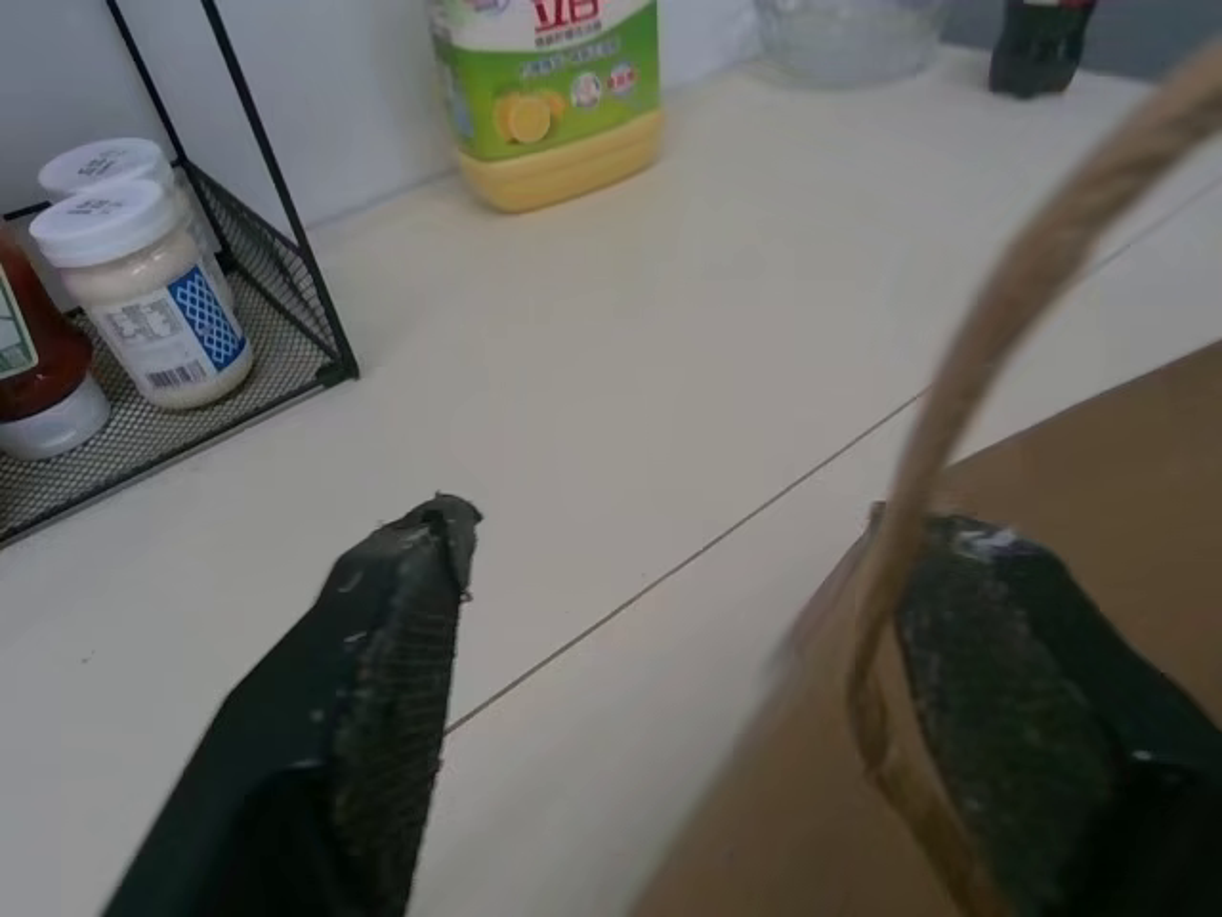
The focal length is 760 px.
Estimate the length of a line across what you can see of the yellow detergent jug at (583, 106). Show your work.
Actual size ~ 14.1 cm
Edges: (447, 106), (659, 106)
Apparent size = 659 - 447 = 212 px
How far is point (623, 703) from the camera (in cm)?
24.4
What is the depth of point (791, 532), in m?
0.29
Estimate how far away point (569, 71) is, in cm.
44.8
